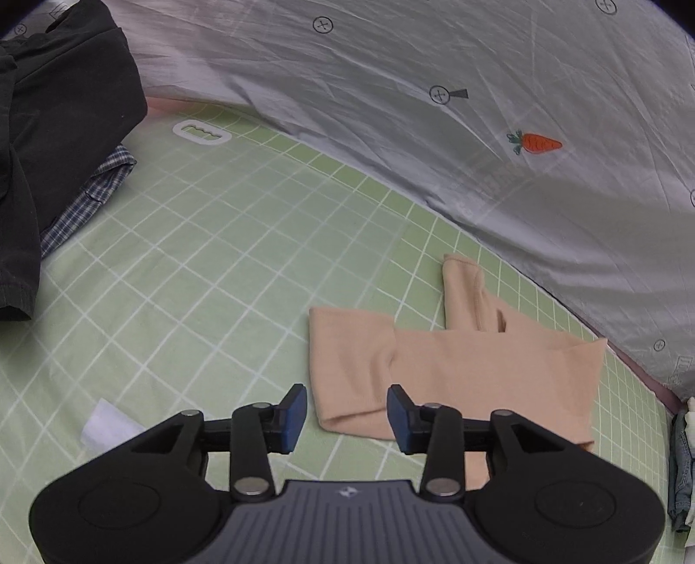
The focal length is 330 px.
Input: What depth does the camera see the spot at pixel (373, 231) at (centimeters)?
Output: Around 36.7 cm
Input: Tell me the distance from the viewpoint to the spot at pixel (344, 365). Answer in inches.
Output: Around 10.0 in
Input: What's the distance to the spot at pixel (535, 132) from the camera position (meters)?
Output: Around 0.317 m
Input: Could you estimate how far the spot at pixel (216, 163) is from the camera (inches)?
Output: Around 13.7 in
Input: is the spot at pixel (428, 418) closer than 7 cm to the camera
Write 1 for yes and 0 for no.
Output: 0
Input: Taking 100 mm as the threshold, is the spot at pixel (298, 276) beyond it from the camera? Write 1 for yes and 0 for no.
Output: 1
